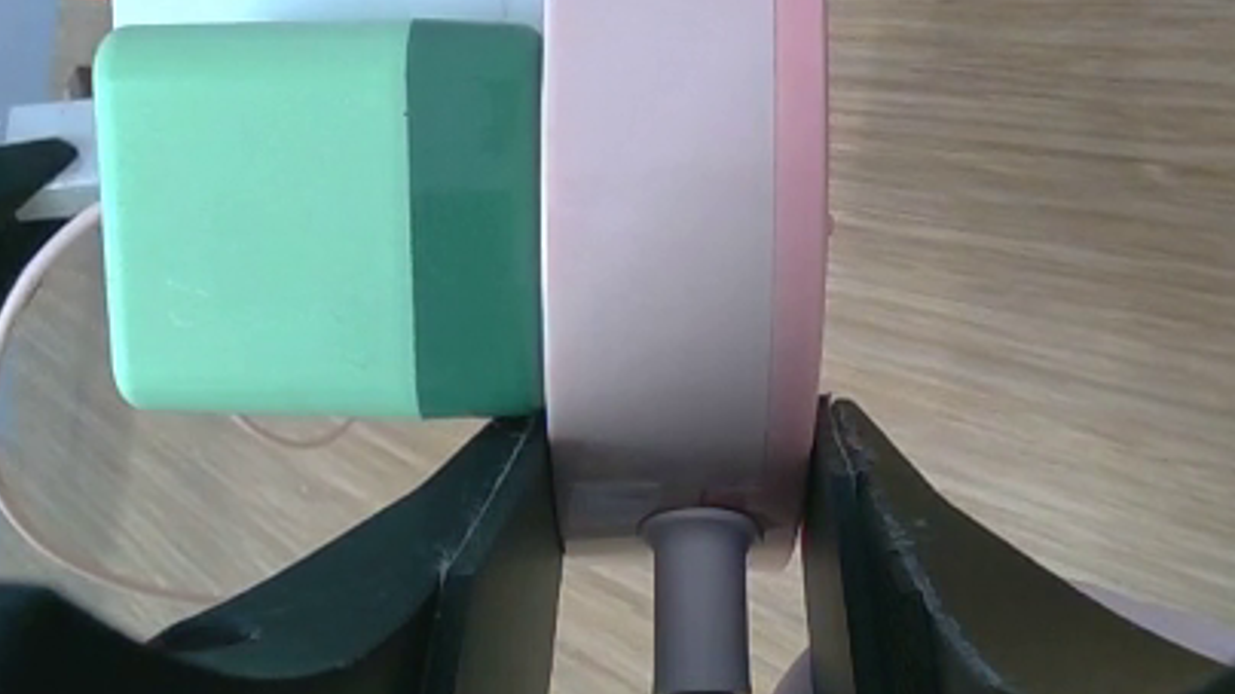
### After a 180-degree roll of the camera about its lens axis, is the green plug pictured to the right or left of the socket?
A. right B. left
A

### On a centred gripper, which side is a bumper pad against the green plug least needed, right or left?
A. left B. right
B

